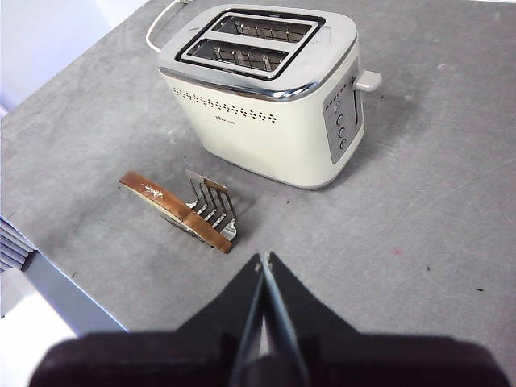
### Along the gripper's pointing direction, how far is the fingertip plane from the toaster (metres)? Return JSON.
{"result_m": 0.298}

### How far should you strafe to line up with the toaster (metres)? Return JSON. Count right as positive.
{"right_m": 0.004}

